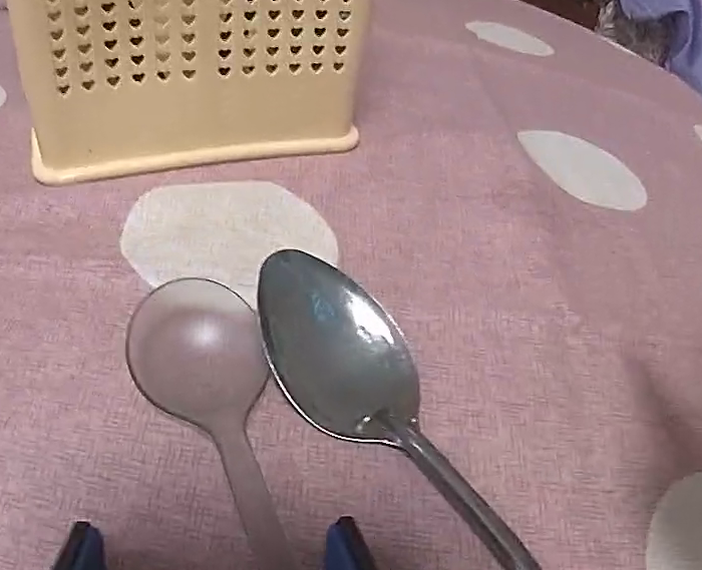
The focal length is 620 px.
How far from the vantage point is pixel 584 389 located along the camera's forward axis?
17.3 cm

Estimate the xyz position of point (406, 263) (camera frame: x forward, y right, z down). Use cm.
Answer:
(20.1, 1.8, -0.7)

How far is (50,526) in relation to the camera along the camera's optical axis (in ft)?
0.374

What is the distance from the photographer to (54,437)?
131 mm

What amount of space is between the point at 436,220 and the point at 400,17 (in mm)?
257

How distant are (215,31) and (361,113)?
0.097m

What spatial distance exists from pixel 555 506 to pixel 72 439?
0.394 ft

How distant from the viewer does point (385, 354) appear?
152mm

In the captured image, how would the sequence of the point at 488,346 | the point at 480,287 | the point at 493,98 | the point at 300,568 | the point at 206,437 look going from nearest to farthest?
the point at 300,568 → the point at 206,437 → the point at 488,346 → the point at 480,287 → the point at 493,98

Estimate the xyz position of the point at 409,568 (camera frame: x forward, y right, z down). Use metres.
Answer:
(0.123, 0.015, 0.060)

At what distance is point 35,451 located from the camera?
0.127 meters

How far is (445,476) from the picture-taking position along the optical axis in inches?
5.46

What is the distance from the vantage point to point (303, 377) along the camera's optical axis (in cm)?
14.7

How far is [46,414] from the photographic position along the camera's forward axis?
5.33 inches

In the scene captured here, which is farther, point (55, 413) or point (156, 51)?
point (156, 51)

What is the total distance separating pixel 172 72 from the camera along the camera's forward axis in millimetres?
201

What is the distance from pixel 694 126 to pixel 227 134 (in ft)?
1.127

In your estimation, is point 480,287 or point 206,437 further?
point 480,287

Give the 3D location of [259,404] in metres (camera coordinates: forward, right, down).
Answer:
(0.149, -0.023, 0.029)

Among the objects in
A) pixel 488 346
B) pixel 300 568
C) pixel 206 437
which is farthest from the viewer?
pixel 488 346

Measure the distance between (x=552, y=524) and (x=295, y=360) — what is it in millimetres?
76

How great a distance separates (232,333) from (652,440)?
125 mm
